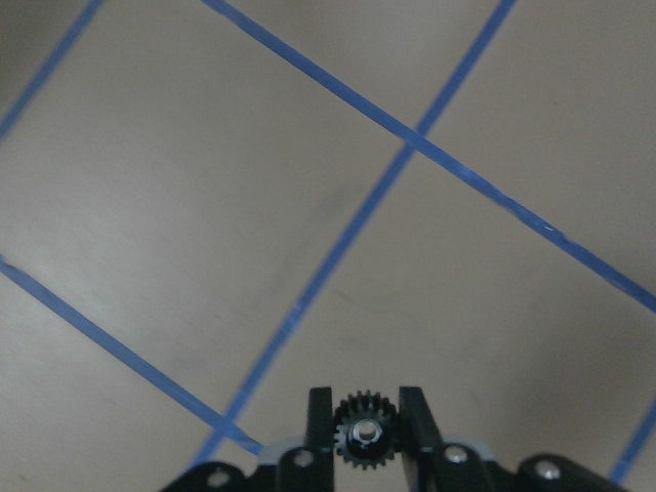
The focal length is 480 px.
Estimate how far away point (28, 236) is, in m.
0.336
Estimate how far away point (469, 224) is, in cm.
33.5
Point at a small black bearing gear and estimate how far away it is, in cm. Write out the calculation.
Position in the image: (365, 417)
Opposite edges: (365, 393), (365, 468)
Apparent size = 468 - 393 = 75 px
Physical size ≈ 2.1 cm
Depth = focal length * physical size / apparent size = 480 * 2.1 / 75 = 13.4 cm
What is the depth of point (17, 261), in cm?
33.5
